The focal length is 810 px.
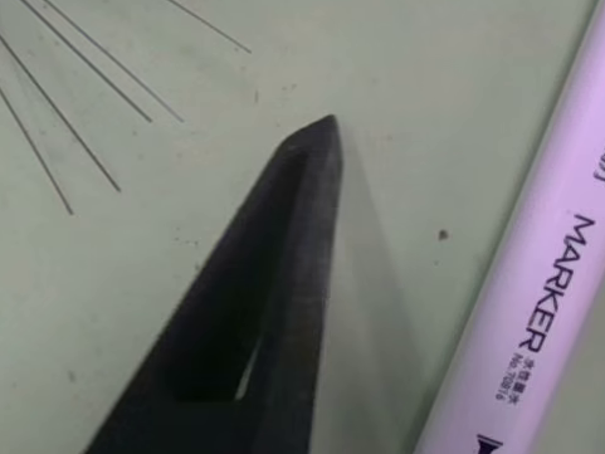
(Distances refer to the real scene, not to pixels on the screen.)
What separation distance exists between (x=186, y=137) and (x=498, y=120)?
1.93 inches

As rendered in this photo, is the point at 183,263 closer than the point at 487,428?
No

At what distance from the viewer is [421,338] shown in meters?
0.132

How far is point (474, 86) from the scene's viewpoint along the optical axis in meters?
0.122

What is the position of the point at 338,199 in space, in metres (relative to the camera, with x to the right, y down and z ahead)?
(0.006, -0.004, 0.128)

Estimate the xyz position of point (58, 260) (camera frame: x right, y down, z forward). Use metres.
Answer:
(-0.038, 0.005, 0.142)

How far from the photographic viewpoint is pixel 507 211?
0.125 meters

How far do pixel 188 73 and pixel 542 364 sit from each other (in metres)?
0.070

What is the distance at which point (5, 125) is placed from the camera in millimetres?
139

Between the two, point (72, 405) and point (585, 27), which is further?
point (72, 405)

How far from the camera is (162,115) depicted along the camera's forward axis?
0.437 feet

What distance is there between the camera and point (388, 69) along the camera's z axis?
12.4cm

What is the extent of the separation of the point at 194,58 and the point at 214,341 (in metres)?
0.052

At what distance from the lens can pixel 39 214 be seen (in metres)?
0.141

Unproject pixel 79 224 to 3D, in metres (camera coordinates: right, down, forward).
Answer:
(-0.034, -0.001, 0.140)

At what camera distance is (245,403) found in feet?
0.281

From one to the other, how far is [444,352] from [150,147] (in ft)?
0.187

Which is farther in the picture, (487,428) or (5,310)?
(5,310)

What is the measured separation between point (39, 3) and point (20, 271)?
0.043 metres

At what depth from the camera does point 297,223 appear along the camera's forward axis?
109 mm
